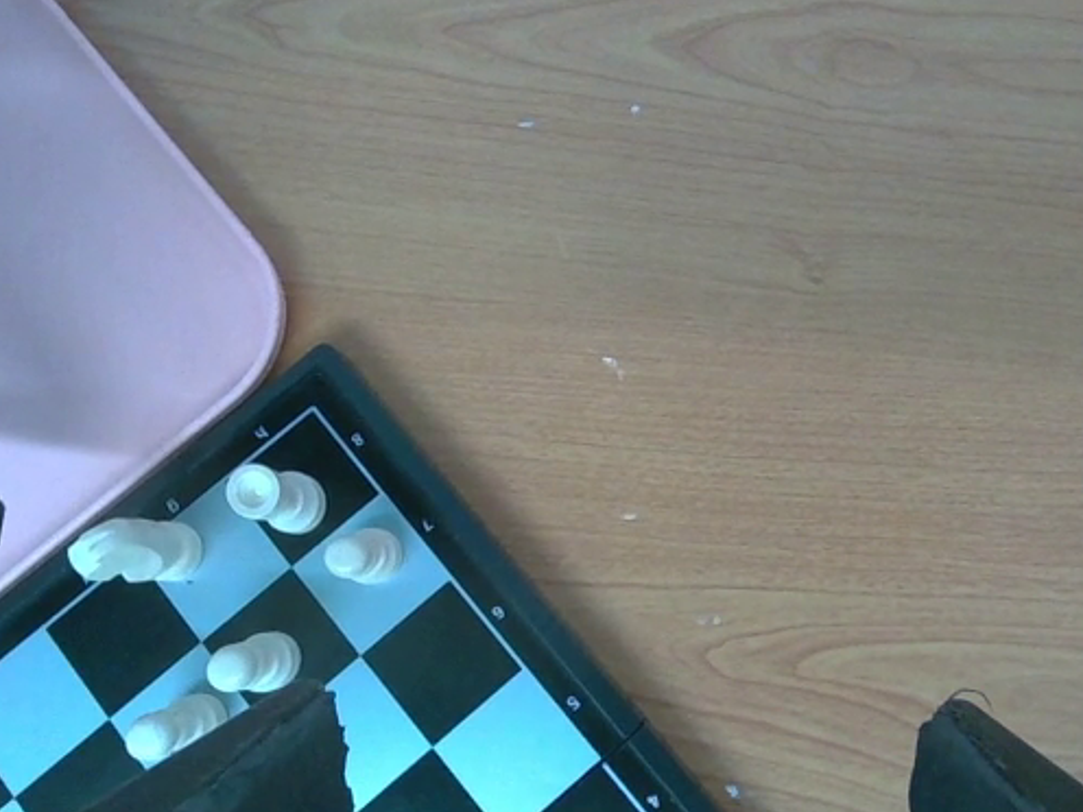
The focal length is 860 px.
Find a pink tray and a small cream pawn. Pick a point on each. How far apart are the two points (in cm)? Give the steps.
Pink tray: at (105, 304), depth ≈ 26.6 cm
Small cream pawn: at (158, 734), depth ≈ 21.9 cm
Gap across the image ≈ 12.6 cm
Depth gap = 26.6 - 21.9 = 4.7 cm
Distance = sqrt(gap across the image^2 + depth gap^2) = sqrt(12.6^2 + 4.7^2) = 13.4 cm
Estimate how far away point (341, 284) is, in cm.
26.8
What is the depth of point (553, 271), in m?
0.268
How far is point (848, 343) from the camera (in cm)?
26.2
